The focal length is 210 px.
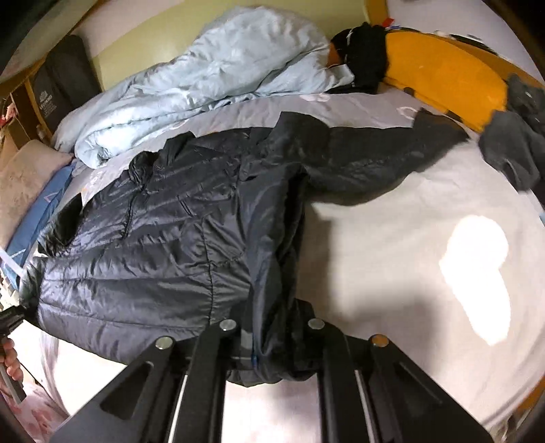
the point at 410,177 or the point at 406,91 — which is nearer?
the point at 410,177

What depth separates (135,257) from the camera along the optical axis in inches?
8.49

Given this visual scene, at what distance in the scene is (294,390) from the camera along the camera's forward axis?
12.5 cm

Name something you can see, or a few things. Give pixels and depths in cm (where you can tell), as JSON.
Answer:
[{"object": "orange cushion", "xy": [443, 75]}, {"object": "pale blue duvet", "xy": [211, 82], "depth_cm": 49.1}]

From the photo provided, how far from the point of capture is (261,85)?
537 millimetres

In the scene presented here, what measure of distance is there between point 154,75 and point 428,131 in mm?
880

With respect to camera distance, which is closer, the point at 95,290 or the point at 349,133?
the point at 95,290

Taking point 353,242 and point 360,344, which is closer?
point 360,344

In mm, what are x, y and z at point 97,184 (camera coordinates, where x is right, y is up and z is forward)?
(-577, 153, 504)

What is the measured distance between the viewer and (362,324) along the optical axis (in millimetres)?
142

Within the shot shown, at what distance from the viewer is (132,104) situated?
20.49 inches

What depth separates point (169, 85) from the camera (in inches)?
21.78

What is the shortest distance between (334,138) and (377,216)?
0.146m

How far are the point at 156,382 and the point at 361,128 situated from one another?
14.77 inches

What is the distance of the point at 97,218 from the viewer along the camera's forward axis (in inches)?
12.10

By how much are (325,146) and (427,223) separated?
0.543ft

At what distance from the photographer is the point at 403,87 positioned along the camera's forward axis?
468 mm

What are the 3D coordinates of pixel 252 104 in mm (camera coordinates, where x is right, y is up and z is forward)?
(-57, 378, 542)
